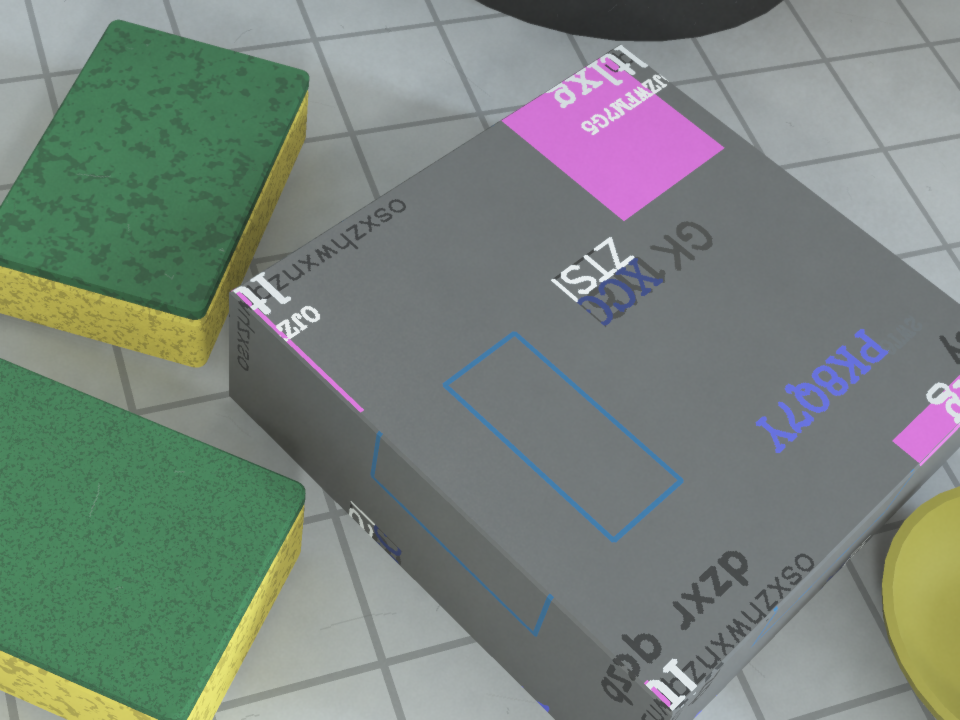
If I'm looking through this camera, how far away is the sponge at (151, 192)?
It's 43.6 cm away.
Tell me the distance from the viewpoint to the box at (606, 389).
Depth: 39.1 cm.
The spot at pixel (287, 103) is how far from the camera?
It's 46.4 cm away.
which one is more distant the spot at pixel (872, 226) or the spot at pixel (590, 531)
The spot at pixel (872, 226) lies farther out.
